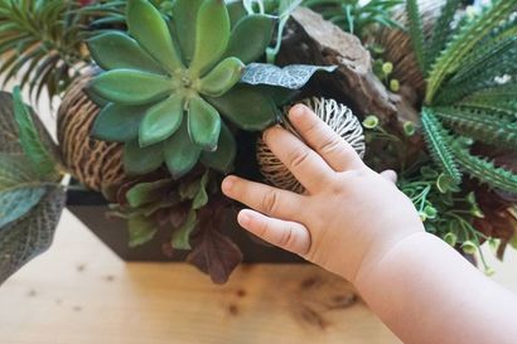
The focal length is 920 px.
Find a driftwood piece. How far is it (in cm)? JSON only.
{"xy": [349, 72], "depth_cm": 61.2}
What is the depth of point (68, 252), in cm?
77.1
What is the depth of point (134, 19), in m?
0.574
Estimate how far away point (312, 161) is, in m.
0.574
